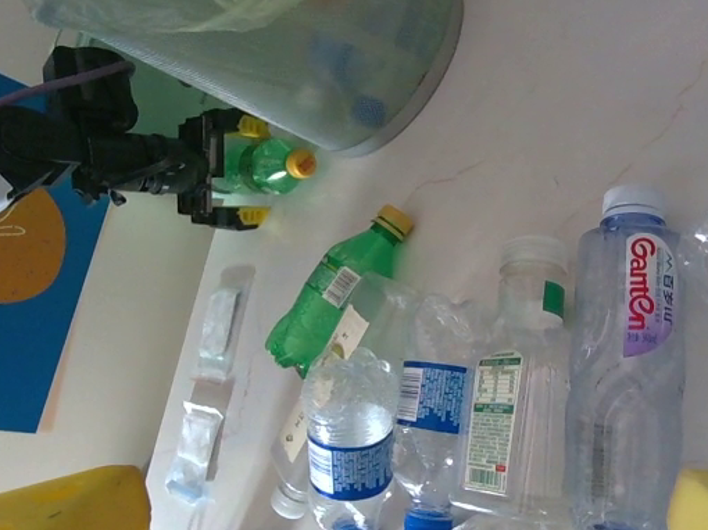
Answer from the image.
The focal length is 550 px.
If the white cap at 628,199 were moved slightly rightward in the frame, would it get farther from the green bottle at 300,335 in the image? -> Yes.
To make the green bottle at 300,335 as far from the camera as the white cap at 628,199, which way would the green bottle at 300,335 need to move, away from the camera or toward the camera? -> Toward the camera.
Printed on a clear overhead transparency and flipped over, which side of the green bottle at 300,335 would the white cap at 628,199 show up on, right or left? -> Left.
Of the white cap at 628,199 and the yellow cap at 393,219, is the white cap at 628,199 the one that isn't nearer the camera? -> No.
